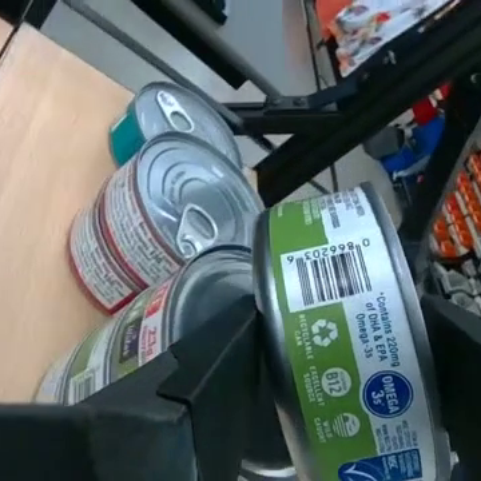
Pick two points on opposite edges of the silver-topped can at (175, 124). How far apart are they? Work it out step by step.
Actual size ≈ 7.8 cm
Opposite edges: (115, 123), (226, 125)
Size in the image = √((226 − 115)² + (125 − 123)²) = 111 px
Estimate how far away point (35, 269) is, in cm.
20.0
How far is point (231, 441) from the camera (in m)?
0.080
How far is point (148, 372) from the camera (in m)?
0.067
